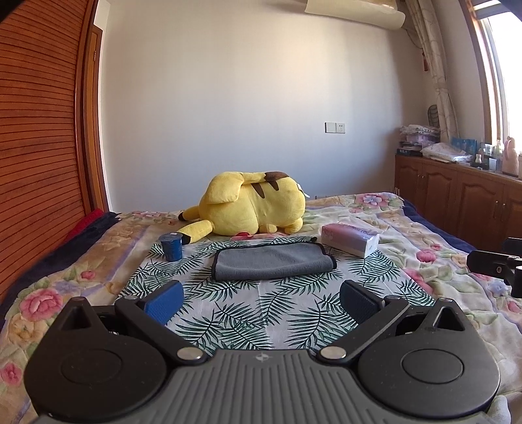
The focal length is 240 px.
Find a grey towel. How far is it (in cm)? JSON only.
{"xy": [272, 261], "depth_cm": 60.5}
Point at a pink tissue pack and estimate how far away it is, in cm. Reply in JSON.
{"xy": [359, 242], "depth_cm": 61.5}
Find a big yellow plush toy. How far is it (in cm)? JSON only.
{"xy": [238, 202], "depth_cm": 82.6}
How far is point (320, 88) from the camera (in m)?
1.65
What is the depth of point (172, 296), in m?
0.12
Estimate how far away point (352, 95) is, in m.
1.67
